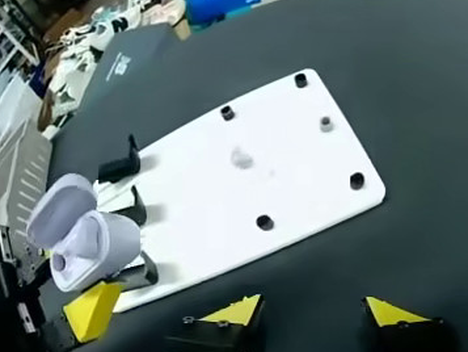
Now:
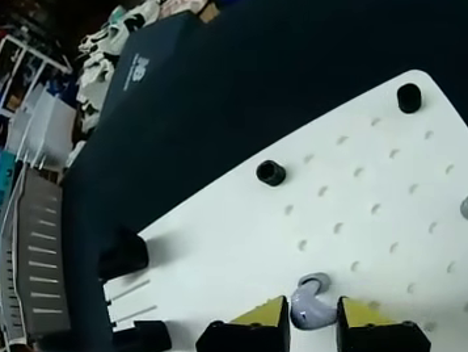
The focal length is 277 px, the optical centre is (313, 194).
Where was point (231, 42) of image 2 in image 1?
[209, 50]
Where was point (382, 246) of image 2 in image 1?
[278, 144]
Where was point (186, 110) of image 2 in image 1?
[176, 87]
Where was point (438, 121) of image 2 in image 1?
[314, 92]
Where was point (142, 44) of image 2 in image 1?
[124, 45]
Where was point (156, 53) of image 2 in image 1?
[137, 54]
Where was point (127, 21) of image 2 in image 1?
[114, 22]
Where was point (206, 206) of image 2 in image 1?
[185, 134]
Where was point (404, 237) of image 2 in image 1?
[289, 140]
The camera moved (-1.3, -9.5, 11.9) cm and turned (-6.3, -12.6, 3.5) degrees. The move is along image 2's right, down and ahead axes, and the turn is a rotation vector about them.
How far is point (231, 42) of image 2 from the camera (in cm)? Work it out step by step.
Match in image 1: (209, 50)
Lens distortion: too large to triangulate
Depth by eye: about 20.3 cm
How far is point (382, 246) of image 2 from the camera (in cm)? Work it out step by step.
Match in image 1: (278, 144)
Lens distortion: small
Without the rotation = (278, 144) rotated by (6.3, 12.6, -3.5) degrees = (335, 112)
Shift in y = 112 - 246 = -134 px
Pixels from centre = 112 - 194 = -82 px
Depth = (focal length * move down - pixels from centre * move ahead) / shift = (277 * (-9.5) - (-82) * 11.9) / (-134) = (-2631.5 - (-975.8)) / (-134) = -1655.7 / (-134) = 12.4 cm
